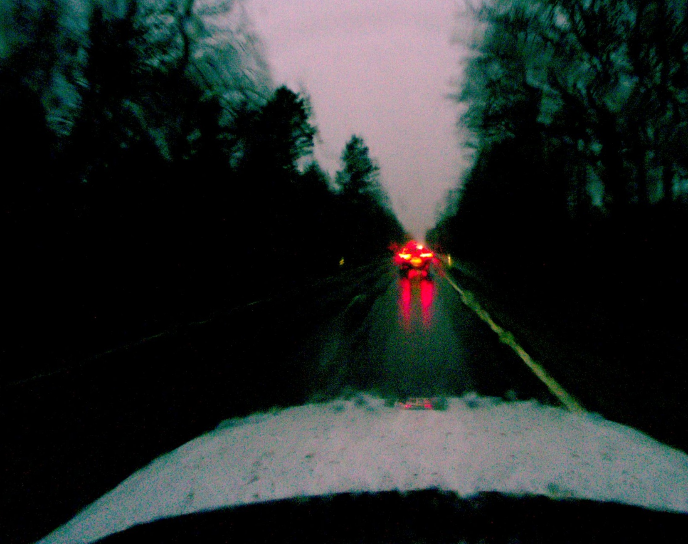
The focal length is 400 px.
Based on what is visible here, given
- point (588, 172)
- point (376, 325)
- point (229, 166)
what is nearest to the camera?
point (376, 325)

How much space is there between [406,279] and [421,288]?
937 mm

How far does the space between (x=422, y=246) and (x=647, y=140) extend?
36.9 ft

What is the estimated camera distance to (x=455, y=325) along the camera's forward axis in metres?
7.67

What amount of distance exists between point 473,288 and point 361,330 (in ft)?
26.8

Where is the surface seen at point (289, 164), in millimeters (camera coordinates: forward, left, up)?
(25551, 3321, 6551)

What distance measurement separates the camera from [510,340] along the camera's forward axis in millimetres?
6345

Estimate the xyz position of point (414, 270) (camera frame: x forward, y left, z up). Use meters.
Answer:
(21.49, -3.79, 0.07)

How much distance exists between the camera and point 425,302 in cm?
2123

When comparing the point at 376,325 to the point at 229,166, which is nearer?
the point at 376,325

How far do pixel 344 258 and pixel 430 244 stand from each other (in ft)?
41.9

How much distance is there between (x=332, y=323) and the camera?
852cm

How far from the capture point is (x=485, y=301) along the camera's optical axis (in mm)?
11108

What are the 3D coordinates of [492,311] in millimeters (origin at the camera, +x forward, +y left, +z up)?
(9254, -3527, -958)

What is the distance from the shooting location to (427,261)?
837 inches

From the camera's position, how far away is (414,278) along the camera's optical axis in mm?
21565

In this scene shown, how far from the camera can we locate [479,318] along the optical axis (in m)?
8.74

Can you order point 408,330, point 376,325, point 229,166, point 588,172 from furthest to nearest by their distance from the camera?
point 229,166 > point 588,172 > point 376,325 > point 408,330

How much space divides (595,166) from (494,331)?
17.7 metres

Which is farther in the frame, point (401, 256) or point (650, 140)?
point (401, 256)

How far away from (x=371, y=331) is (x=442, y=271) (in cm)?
1442

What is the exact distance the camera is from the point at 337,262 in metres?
33.1
